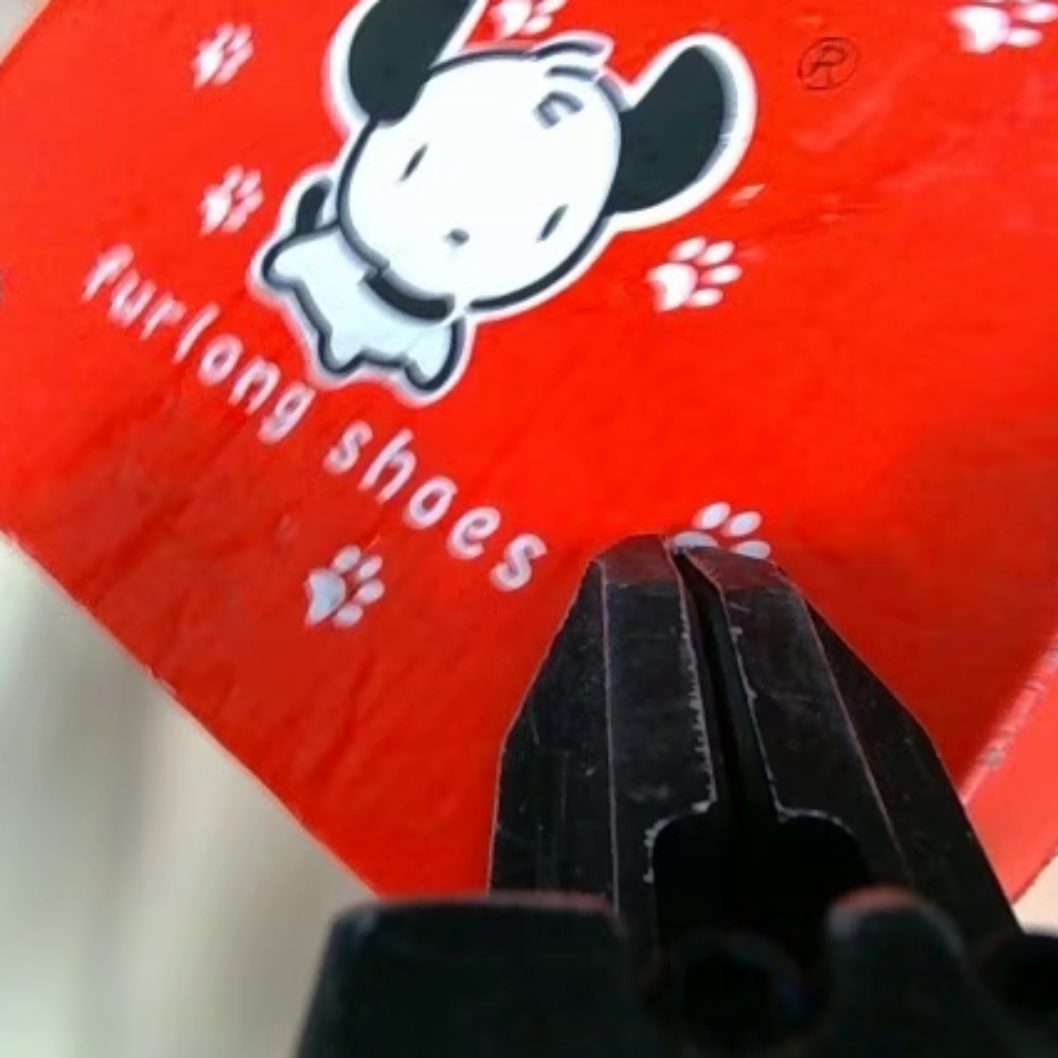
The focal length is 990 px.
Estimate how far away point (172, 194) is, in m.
0.154
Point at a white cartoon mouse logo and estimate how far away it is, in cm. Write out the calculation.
Pixel: (495, 165)
Edges: (265, 299), (610, 42)
Apparent size = √((610 − 265)² + (299 − 42)²) = 430 px
True size ≈ 6.1 cm
Depth = focal length × true size ÷ apparent size = 990 × 6.1 ÷ 430 = 14.0 cm
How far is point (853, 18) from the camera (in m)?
0.124
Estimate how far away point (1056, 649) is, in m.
0.094
